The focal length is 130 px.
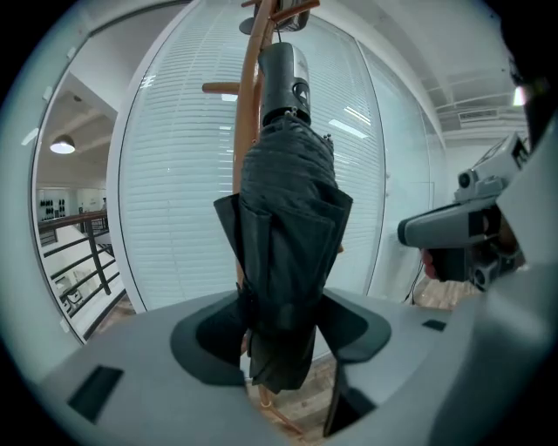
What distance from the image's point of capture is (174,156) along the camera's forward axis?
284mm

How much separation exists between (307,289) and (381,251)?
0.790 m

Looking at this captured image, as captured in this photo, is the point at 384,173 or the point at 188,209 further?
the point at 384,173

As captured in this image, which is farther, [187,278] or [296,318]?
[187,278]

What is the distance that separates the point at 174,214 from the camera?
30.7 centimetres

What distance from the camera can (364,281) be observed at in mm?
617

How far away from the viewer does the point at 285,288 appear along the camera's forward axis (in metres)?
0.073

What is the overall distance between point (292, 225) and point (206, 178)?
35.4 centimetres

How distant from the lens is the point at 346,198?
7.3cm

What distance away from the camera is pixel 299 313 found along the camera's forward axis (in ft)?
0.252

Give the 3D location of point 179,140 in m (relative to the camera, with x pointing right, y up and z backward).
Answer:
(-0.282, 0.230, -0.280)

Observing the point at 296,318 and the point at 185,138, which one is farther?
the point at 185,138

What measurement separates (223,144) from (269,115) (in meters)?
0.318

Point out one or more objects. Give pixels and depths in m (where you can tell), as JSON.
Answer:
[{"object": "glossy handle", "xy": [283, 83]}, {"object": "umbrella", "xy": [288, 262], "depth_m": 0.071}]

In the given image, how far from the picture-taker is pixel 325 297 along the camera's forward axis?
0.268 feet

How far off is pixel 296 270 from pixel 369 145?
2.296 feet

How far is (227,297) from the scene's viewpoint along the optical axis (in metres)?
0.077

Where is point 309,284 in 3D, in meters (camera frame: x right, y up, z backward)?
(0.018, -0.037, -0.073)
